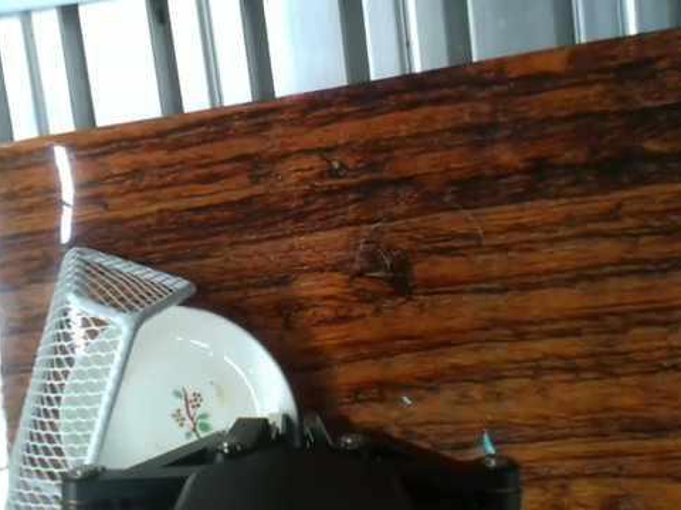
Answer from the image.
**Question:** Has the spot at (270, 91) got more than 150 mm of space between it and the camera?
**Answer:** yep

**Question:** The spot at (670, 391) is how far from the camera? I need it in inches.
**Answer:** 10.2 in

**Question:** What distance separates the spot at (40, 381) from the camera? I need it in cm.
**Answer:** 26.9 cm

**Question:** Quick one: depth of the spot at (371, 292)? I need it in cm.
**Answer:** 26.8 cm

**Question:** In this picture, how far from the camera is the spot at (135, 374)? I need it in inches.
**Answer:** 10.1 in

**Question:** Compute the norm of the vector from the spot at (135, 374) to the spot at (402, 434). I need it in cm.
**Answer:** 11.4 cm

